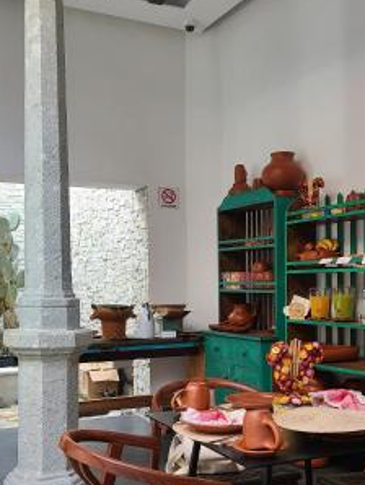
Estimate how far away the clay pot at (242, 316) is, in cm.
476.4
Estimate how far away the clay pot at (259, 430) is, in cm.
171.7
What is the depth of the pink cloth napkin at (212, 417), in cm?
200.4
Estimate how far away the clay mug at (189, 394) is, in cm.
212.5
